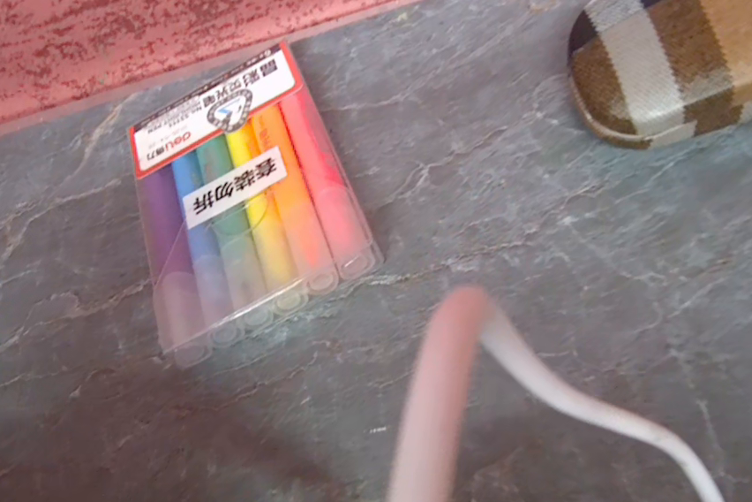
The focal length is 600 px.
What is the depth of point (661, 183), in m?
0.225
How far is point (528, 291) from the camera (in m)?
0.222
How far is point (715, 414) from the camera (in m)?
0.185
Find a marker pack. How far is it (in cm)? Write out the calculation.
Location: (256, 231)
Opposite edges: (147, 249), (334, 155)
Size in the image = √((334 − 147)² + (249 − 155)²) = 209 px
Real size ≈ 9.4 cm
Depth = focal length × real size ÷ size in the image = 600 × 9.4 ÷ 209 = 27.0 cm
